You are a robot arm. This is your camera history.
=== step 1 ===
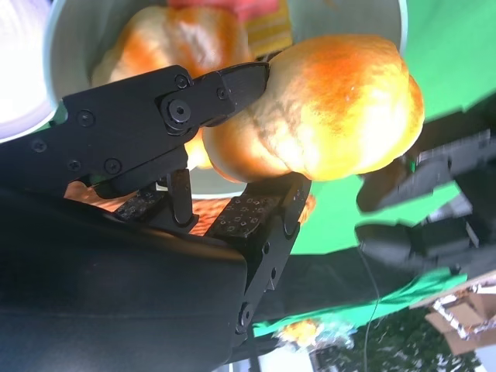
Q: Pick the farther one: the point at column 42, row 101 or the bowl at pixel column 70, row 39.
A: point at column 42, row 101
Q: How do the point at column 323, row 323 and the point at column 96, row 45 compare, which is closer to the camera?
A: point at column 96, row 45
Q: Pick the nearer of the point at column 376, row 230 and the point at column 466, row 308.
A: point at column 376, row 230
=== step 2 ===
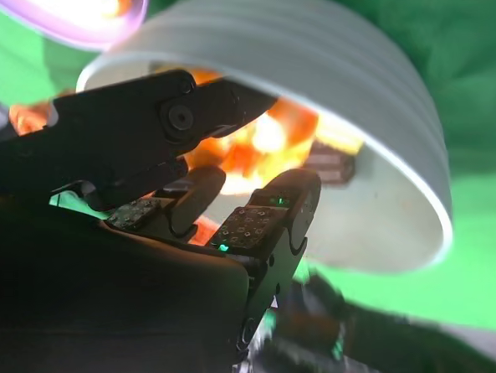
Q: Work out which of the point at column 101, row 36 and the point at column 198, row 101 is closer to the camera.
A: point at column 198, row 101
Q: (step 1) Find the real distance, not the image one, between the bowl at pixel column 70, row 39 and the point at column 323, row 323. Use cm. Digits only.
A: 100.3
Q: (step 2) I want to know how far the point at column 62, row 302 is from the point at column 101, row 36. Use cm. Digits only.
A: 22.4
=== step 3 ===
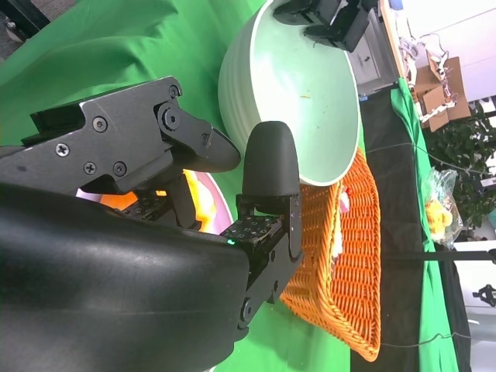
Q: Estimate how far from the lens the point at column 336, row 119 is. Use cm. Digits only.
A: 39.0
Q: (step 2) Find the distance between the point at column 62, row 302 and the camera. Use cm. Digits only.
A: 6.4
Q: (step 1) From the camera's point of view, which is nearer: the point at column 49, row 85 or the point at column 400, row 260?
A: point at column 49, row 85
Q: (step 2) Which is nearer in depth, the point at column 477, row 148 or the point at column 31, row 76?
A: point at column 477, row 148
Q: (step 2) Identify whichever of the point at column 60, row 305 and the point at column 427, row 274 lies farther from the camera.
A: point at column 427, row 274
